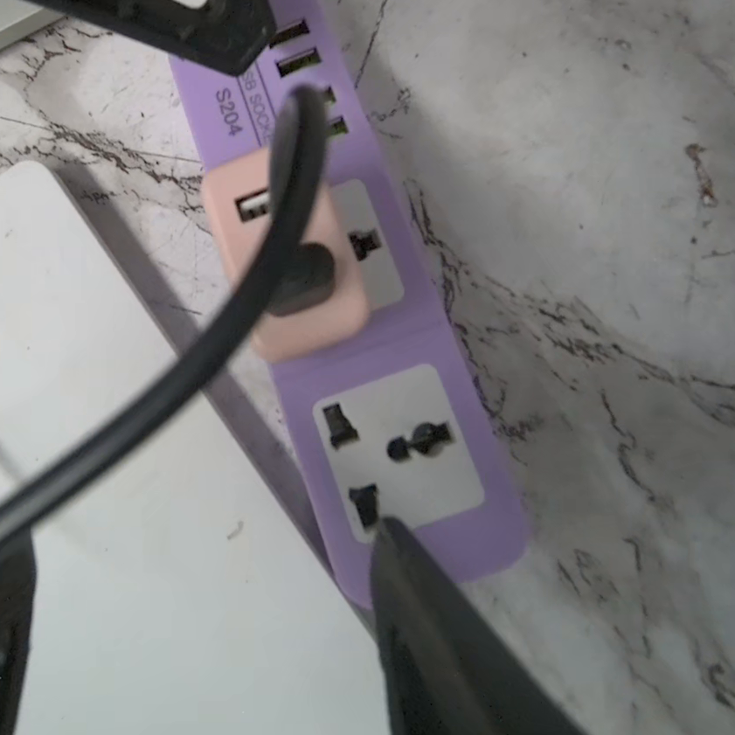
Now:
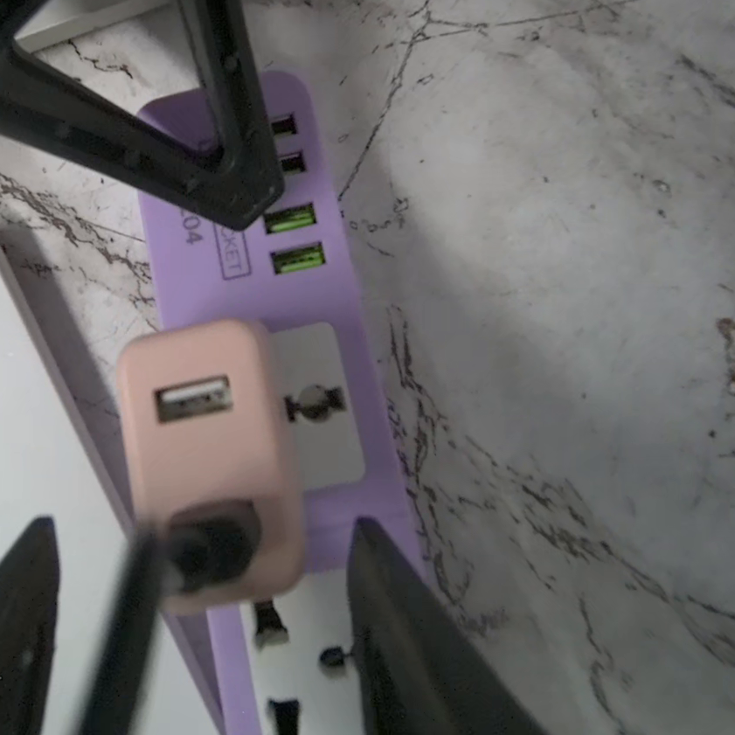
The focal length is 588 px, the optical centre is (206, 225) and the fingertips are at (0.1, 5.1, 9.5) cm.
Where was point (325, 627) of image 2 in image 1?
[388, 424]
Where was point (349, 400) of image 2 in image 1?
[383, 239]
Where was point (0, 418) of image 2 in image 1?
[83, 316]
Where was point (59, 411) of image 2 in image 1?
[135, 303]
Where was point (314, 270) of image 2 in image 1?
[339, 137]
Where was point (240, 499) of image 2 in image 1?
[315, 243]
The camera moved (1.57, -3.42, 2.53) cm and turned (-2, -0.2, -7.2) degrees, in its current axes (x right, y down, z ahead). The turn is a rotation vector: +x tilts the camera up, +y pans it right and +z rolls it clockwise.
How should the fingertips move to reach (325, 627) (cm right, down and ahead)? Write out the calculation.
In image 1: (388, 424)
Lens distortion: small
With the camera's turn undone = (388, 424) rotated by (2, 0.2, 7.2) degrees = (363, 423)
Shift in y = 423 - 627 = -204 px
Pixels from centre = 423 - 225 = 198 px
Depth = (focal length * move down - pixels from centre * move ahead) / shift = (588 * (-3.42) - 198 * 2.53) / (-204) = (-2010.96 - 500.94) / (-204) = -2511.9 / (-204) = 12.3 cm
Right of the camera ≈ 2.5 cm
Down from the camera ≈ 7.9 cm
Offset = (right, down, depth) - fingertips = (2.5, 7.9, 12.3) - (0.1, 5.1, 9.5) = (2.4, 2.8, 2.8) cm
Would the fingertips close on that exact spot? no
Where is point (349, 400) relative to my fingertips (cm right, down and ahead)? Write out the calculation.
In image 1: (383, 239)
Lens distortion: small
With the camera's turn undone = (383, 239) rotated by (2, 0.2, 7.2) degrees = (383, 241)
Shift in y = 241 - 400 = -159 px
Pixels from centre = 241 - 225 = 16 px
Depth = (focal length * move down - pixels from centre * move ahead) / shift = (588 * (-3.42) - 16 * 2.53) / (-159) = (-2010.96 - 40.48) / (-159) = -2051.44 / (-159) = 12.9 cm
Right of the camera ≈ 3.1 cm
Down from the camera ≈ 3.6 cm
Offset = (right, down, depth) - fingertips = (3.1, 3.6, 12.9) - (0.1, 5.1, 9.5) = (3.0, -1.5, 3.4) cm
Would the fingertips close on that exact spot? no
